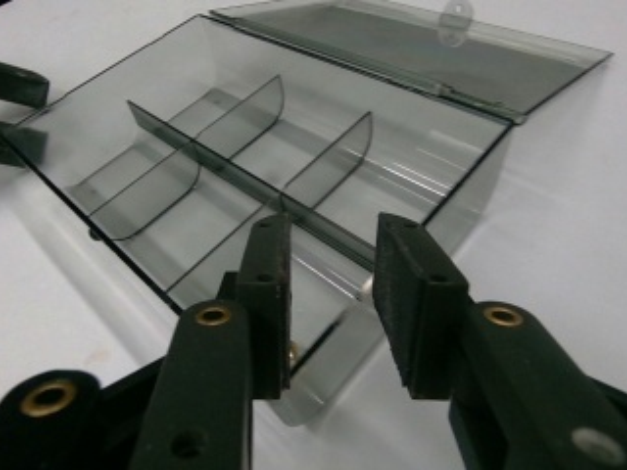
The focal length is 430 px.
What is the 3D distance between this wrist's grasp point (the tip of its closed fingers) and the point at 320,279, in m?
0.059

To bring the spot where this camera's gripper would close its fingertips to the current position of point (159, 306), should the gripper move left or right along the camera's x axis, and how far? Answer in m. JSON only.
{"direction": "left", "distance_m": 0.069}

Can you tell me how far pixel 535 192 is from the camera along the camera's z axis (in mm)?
184

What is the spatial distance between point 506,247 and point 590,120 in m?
0.089

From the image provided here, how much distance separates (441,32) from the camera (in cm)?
26.9

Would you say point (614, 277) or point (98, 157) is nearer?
point (614, 277)

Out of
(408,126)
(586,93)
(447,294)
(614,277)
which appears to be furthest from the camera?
(586,93)

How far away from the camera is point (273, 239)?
0.297 ft

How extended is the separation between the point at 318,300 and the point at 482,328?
0.339ft

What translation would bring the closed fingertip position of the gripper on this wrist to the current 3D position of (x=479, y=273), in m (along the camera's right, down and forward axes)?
(0.058, 0.008, 0.052)

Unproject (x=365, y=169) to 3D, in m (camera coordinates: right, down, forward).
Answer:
(0.024, -0.031, 0.203)

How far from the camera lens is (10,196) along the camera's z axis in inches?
9.13

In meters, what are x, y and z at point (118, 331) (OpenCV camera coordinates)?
(-0.079, 0.039, 0.170)

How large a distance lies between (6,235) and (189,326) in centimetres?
20.3

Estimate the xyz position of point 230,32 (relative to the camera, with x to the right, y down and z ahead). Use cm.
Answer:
(-4.4, -10.7, 22.1)

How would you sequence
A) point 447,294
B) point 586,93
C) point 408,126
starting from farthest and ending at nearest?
1. point 586,93
2. point 408,126
3. point 447,294

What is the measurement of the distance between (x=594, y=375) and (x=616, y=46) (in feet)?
0.634

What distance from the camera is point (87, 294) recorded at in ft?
0.603

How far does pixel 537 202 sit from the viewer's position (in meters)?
0.181

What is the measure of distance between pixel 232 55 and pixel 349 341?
18.0 centimetres

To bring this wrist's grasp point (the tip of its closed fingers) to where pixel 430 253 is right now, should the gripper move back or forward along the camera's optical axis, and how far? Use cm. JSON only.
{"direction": "back", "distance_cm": 3.2}

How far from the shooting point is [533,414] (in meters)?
0.049

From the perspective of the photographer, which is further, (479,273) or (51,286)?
(51,286)

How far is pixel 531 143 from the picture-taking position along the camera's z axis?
7.93 inches

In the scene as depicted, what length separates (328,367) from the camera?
121 mm

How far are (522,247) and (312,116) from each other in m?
0.120

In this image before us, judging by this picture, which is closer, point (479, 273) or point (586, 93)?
point (479, 273)
